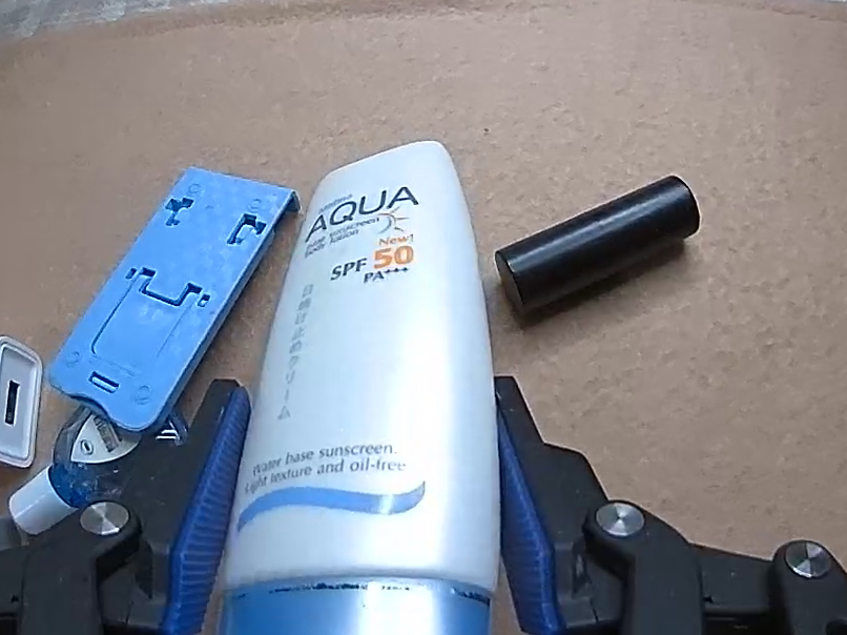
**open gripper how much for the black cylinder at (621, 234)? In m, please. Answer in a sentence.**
To fit around the black cylinder at (621, 234), the fingers should spread 0.017 metres.

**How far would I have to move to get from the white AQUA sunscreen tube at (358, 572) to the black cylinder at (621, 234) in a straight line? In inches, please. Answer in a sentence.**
The estimated distance from the black cylinder at (621, 234) to the white AQUA sunscreen tube at (358, 572) is 4.2 inches.

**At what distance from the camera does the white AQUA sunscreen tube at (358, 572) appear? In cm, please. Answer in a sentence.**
Measured from the camera, the white AQUA sunscreen tube at (358, 572) is 7.3 centimetres away.

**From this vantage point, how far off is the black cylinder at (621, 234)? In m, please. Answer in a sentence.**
The depth of the black cylinder at (621, 234) is 0.148 metres.

